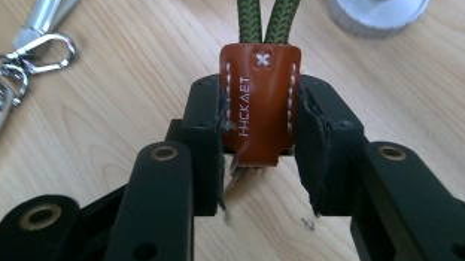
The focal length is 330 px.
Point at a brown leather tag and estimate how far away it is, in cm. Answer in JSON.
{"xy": [260, 66], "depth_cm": 8.9}
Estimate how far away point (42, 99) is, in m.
0.204
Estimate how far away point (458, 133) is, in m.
0.185
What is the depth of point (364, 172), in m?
0.071
